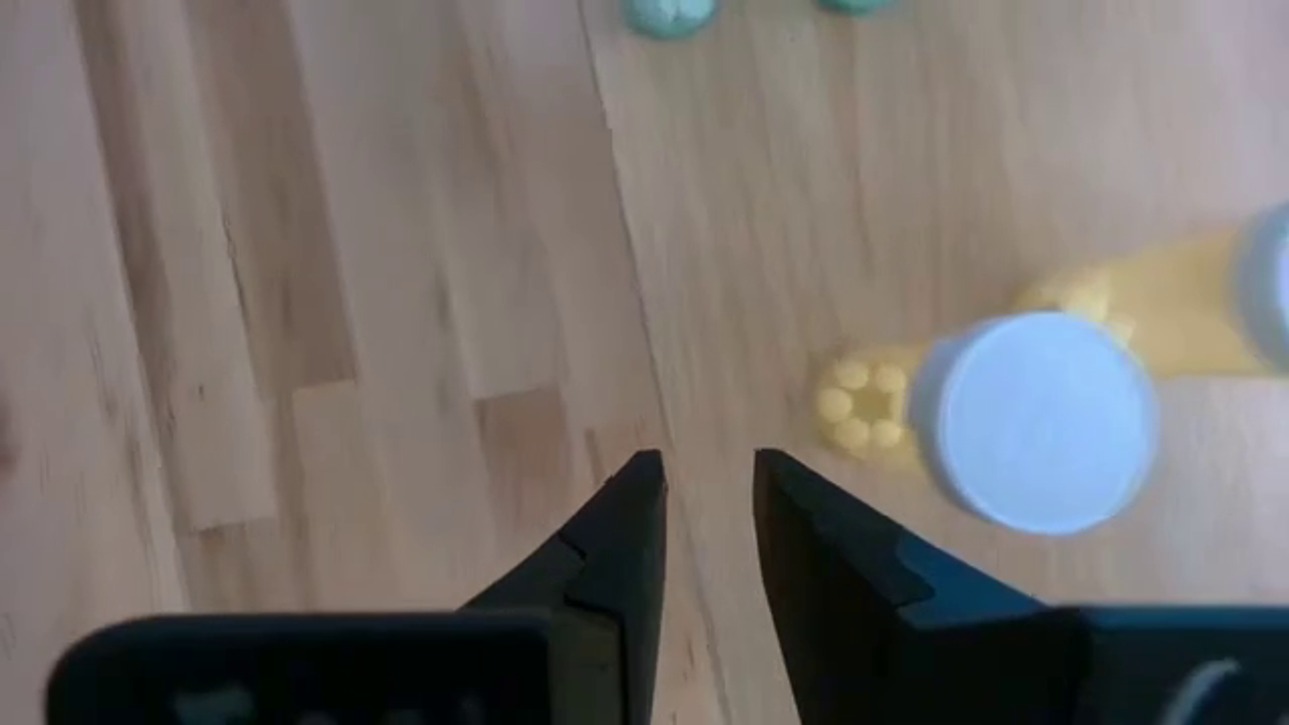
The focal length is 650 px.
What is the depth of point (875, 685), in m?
0.062
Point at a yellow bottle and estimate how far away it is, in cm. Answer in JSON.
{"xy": [1189, 301], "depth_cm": 9.7}
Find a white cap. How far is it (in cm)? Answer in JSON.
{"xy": [1032, 403], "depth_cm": 7.4}
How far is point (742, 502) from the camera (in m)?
0.136
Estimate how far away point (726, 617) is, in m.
0.134
